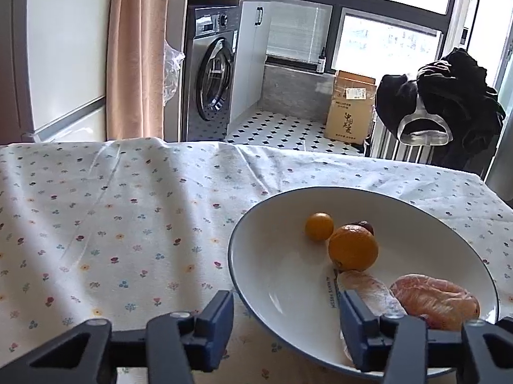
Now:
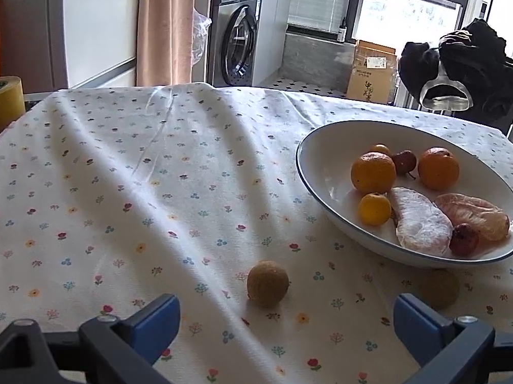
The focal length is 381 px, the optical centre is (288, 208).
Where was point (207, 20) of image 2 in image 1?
[180, 55]
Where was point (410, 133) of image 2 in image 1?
[368, 199]
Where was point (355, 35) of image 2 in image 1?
[335, 65]
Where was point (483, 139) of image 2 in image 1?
[459, 189]
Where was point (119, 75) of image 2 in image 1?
[88, 114]
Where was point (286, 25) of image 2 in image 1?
[265, 56]
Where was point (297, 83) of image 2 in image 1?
[276, 116]
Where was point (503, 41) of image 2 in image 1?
[483, 70]
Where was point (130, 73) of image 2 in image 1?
[100, 112]
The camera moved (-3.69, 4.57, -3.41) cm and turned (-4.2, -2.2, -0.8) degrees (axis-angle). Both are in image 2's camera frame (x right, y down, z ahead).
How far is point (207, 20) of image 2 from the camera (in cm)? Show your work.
Same point in image 1: (180, 55)
Lens distortion: too large to triangulate
Depth ~ 133.4 cm
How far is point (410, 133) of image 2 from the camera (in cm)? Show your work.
Same point in image 1: (368, 199)
Lens distortion: too large to triangulate
Depth ~ 37.9 cm
